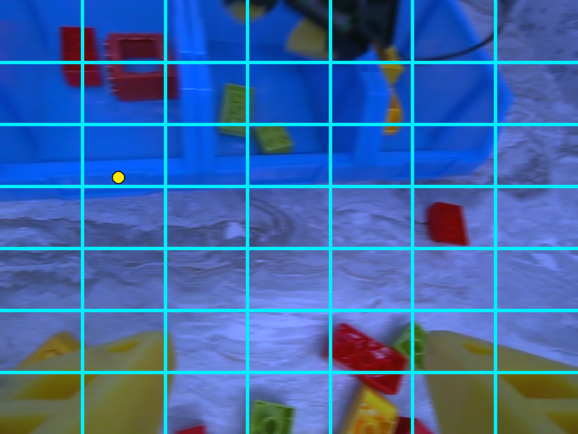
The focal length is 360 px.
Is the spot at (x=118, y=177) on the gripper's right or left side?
Left
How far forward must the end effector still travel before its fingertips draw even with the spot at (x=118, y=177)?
Approximately 19.4 cm
